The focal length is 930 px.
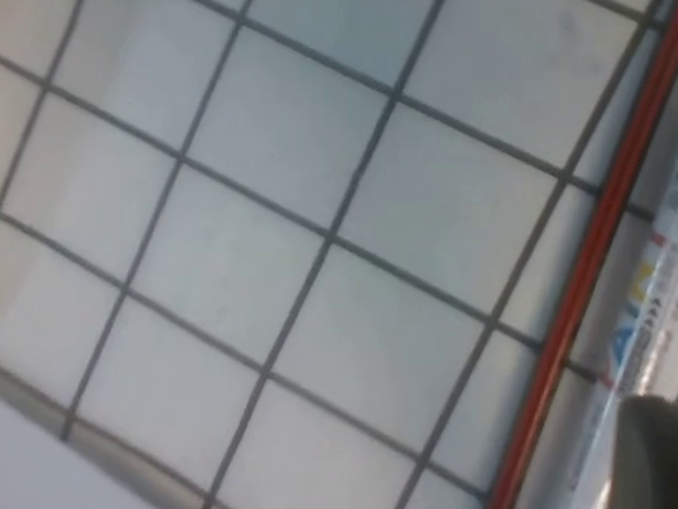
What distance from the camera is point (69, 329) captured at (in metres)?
0.280

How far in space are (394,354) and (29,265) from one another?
117mm

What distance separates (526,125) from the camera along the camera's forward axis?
0.232 meters

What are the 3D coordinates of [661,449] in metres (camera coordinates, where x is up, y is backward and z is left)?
(-0.021, -0.098, -0.035)

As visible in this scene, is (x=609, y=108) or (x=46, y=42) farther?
(x=46, y=42)

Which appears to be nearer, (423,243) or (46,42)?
(423,243)

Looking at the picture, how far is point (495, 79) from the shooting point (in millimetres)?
235

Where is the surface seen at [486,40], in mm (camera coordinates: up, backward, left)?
(54, -236, -37)

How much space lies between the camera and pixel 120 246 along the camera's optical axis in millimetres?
274

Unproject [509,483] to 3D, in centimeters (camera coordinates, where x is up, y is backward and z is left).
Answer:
(-5.7, -22.9, -4.3)

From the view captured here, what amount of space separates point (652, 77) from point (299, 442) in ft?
0.431

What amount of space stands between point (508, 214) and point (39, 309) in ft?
0.472

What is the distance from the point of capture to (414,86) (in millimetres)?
243

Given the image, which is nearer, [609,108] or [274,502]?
[609,108]

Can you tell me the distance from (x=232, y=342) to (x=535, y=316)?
0.279ft

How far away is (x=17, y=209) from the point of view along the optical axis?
0.939 ft

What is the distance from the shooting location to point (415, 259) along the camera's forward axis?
0.796 ft

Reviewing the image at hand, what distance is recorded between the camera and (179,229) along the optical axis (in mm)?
267

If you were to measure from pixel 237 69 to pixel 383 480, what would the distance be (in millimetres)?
119

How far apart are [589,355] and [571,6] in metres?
0.086

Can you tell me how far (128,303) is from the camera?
273mm
